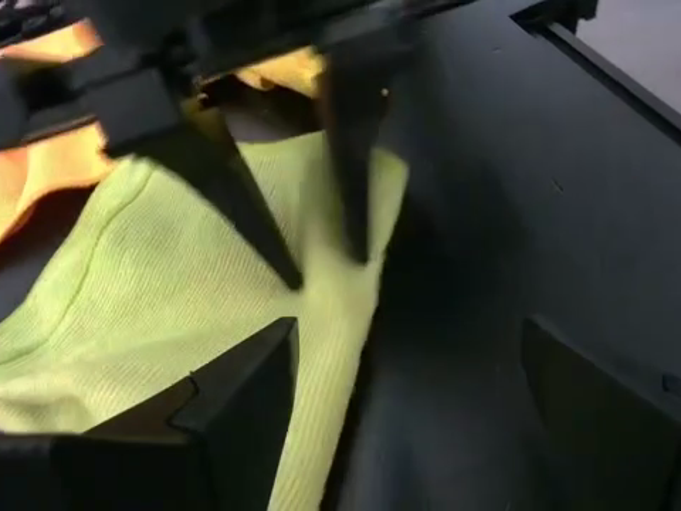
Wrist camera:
1. Estimate the distance from the camera to the surface at (30,173).
A. 16.8cm
B. 10.6cm
C. 42.3cm
D. 26.7cm
D
2. Tell me how far into the scene the surface at (678,199) sits, measured from the camera.
A. 16.0cm
B. 5.4cm
C. 3.2cm
D. 9.3cm
A
3. Camera-to-surface at (644,447) range?
A. 6.3cm
B. 4.1cm
A
4. Which sits in front relative to the camera, the surface at (417,481) or the surface at (210,237)?
A. the surface at (210,237)
B. the surface at (417,481)
B
